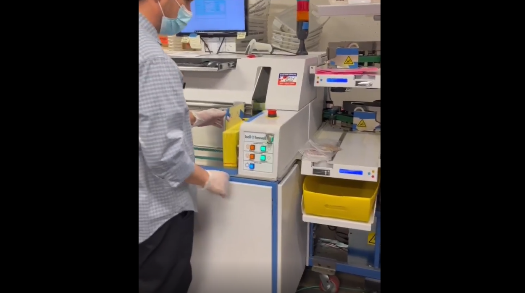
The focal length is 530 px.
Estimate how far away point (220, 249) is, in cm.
287.5
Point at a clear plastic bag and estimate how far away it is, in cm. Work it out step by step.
Location: (320, 150)
Opposite edges: (300, 153), (340, 147)
Size in pixels = √((340 − 300)² + (153 − 147)²) = 40 px
True size ≈ 22.9 cm
Depth = focal length × true size / size in pixels = 530 × 22.9 / 40 = 303.4 cm
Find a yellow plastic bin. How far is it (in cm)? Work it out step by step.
Location: (339, 198)
Opposite edges: (303, 194), (375, 201)
Size in pixels = √((375 − 303)² + (201 − 194)²) = 72 px
True size ≈ 39.9 cm
Depth = focal length × true size / size in pixels = 530 × 39.9 / 72 = 293.7 cm
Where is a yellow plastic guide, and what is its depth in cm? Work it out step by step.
Location: (232, 135)
Opposite edges: (228, 166), (237, 103)
Size in pixels = √((237 − 228)² + (166 − 103)²) = 64 px
True size ≈ 33.5 cm
Depth = focal length × true size / size in pixels = 530 × 33.5 / 64 = 277.4 cm
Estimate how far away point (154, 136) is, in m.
2.16
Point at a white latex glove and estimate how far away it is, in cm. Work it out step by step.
Location: (209, 118)
Opposite edges: (195, 119), (224, 117)
Size in pixels = √((224 − 195)² + (119 − 117)²) = 29 px
True size ≈ 15.2 cm
Depth = focal length × true size / size in pixels = 530 × 15.2 / 29 = 277.8 cm
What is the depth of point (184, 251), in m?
2.49
